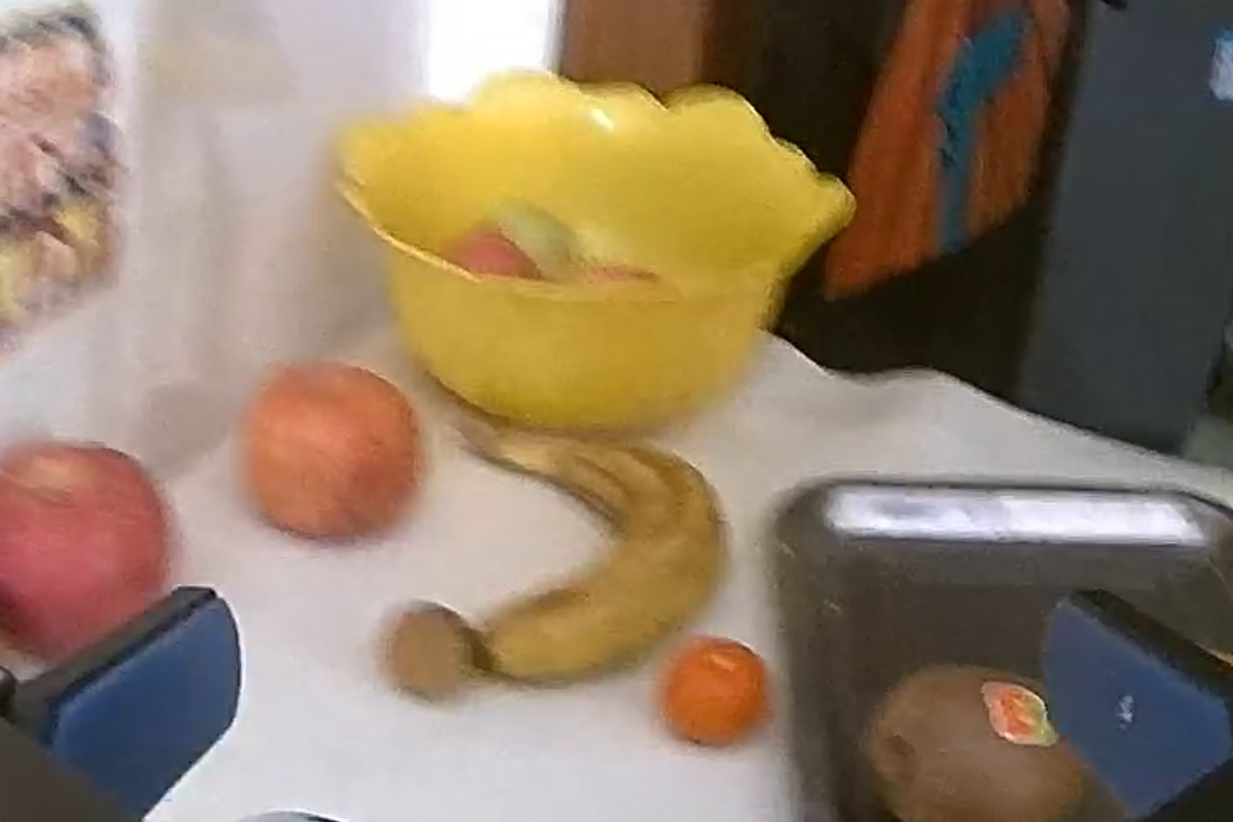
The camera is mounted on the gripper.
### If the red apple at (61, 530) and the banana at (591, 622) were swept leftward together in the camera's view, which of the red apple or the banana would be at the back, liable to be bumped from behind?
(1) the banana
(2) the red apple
1

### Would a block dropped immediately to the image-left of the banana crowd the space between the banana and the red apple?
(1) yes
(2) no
1

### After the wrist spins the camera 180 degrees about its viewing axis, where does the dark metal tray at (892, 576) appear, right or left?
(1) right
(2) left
2

